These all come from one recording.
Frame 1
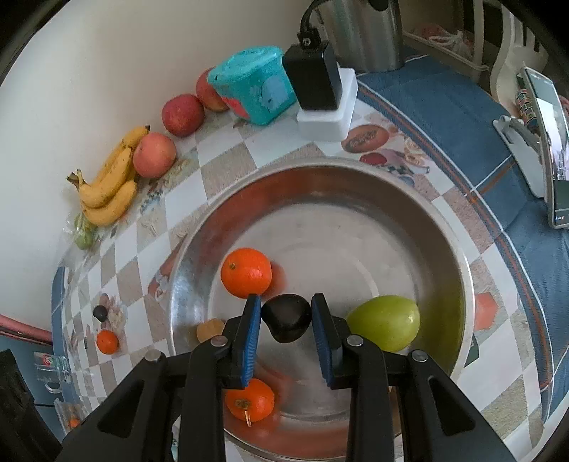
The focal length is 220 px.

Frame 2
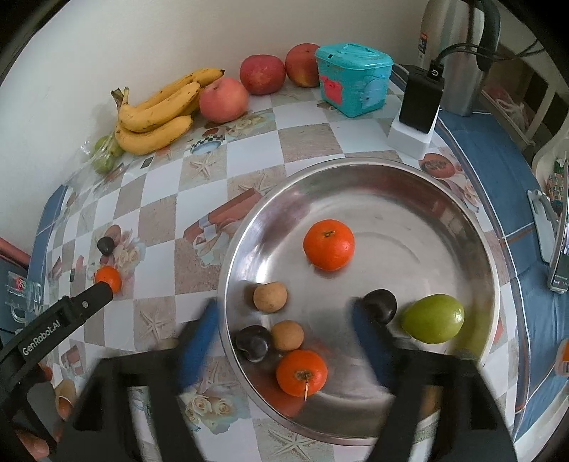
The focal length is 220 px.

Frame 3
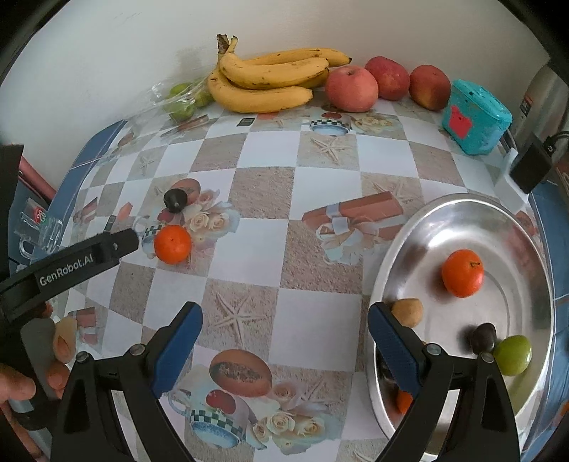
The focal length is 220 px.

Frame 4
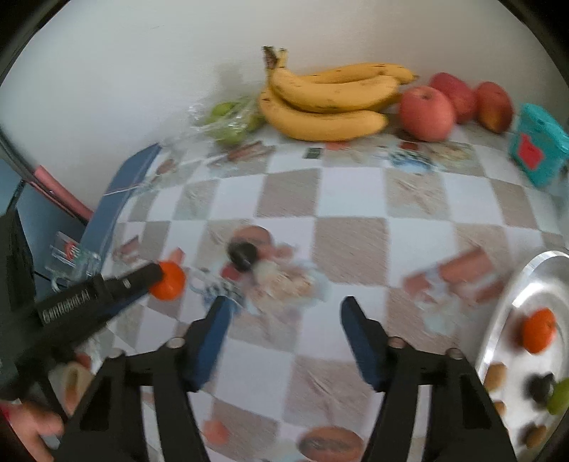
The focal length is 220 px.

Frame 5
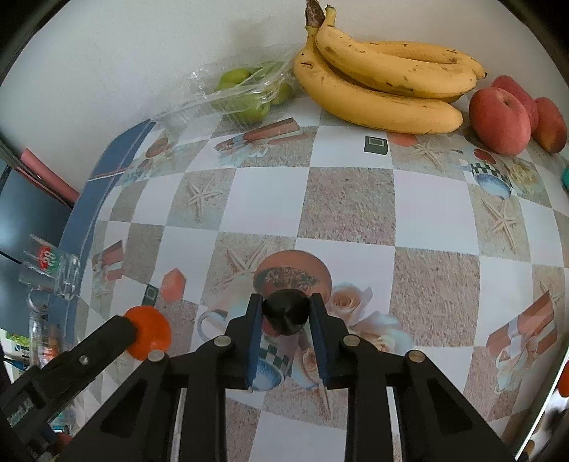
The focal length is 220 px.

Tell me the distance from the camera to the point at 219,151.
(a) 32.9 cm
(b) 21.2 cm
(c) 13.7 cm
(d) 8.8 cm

b

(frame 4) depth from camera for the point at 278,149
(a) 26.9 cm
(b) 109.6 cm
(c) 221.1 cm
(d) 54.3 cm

a

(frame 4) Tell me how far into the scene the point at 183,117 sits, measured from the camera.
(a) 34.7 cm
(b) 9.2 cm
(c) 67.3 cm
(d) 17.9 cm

a

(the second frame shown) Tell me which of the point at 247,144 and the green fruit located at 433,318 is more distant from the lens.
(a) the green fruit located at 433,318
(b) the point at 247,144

b

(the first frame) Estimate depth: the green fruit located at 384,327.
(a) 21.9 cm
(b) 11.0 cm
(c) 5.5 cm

b

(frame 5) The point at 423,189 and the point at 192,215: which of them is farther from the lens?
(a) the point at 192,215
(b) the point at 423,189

a

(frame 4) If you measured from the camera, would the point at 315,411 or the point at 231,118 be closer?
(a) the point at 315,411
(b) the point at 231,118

a

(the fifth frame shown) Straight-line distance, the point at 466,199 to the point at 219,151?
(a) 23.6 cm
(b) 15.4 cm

a

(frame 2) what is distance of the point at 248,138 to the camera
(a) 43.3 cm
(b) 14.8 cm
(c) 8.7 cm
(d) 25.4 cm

d

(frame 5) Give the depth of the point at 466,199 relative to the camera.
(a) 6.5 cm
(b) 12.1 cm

b

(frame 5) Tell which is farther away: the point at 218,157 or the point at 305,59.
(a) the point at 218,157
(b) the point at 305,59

a

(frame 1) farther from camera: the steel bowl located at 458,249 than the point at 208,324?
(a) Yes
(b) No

b

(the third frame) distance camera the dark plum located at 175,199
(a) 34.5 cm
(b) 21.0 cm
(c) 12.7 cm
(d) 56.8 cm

b

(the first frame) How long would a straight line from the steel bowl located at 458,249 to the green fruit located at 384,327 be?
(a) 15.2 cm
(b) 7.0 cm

b

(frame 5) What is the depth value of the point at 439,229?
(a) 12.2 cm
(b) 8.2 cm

a

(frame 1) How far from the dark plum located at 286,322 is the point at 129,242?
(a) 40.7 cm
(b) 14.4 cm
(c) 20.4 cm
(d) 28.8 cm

d

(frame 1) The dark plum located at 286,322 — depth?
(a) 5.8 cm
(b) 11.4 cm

b

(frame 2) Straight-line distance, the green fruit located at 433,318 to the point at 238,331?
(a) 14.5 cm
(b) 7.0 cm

a

